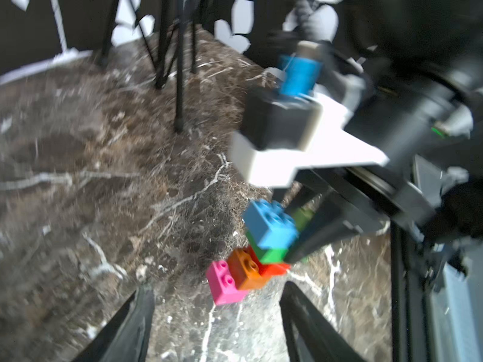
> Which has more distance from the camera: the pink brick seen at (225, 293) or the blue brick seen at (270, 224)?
pink brick
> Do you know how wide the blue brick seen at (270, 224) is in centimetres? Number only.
3
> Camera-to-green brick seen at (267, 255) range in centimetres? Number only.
17
